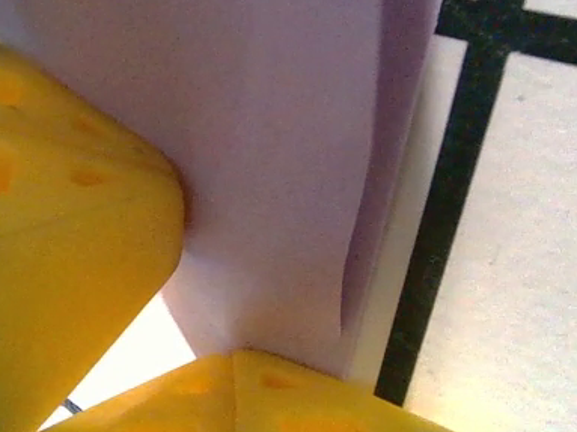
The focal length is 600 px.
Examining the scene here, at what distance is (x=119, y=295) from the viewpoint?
2.85 inches

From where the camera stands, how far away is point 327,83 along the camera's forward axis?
65mm

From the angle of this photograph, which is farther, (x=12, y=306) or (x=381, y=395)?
(x=381, y=395)

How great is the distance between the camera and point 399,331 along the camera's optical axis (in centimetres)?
7.6

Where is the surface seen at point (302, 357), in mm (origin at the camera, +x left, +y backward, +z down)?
(-2, -86, 20)

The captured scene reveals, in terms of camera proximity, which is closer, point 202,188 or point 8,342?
point 8,342

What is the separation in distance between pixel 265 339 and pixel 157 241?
23mm

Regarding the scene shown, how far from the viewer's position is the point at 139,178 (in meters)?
0.072

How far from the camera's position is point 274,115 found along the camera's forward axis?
0.070 metres

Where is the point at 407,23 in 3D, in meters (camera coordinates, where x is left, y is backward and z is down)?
(-0.012, -0.059, -0.019)

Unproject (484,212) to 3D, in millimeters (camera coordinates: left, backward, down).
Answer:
(-20, -64, 0)

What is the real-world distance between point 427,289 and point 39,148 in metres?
0.048

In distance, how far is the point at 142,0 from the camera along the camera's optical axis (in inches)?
2.86

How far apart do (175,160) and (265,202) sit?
14mm

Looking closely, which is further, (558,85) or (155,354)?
(155,354)

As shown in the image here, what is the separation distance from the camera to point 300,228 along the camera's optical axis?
0.075m

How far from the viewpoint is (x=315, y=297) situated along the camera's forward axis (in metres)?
0.079

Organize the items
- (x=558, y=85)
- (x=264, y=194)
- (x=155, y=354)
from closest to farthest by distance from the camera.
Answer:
(x=558, y=85) → (x=264, y=194) → (x=155, y=354)

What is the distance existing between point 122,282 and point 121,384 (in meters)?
0.054

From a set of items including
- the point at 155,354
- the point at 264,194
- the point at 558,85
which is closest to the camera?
the point at 558,85

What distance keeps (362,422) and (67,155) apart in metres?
0.046

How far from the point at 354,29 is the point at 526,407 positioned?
46mm

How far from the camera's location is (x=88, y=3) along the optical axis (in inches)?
3.05
